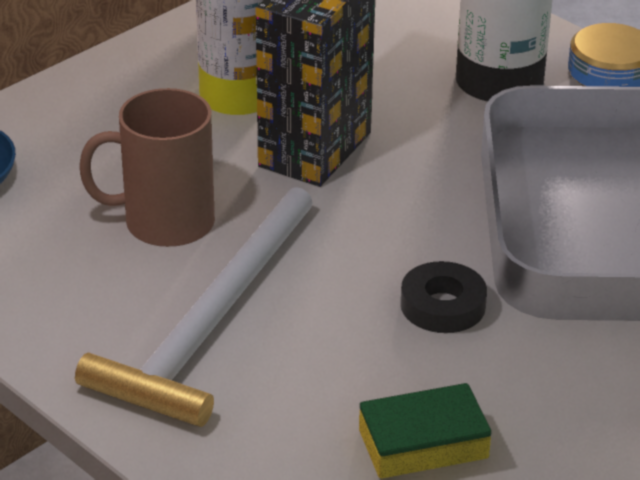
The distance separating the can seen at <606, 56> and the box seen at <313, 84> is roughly 0.34 m.
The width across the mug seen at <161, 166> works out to 0.11 m.
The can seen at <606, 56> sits 1.77 m from the camera.
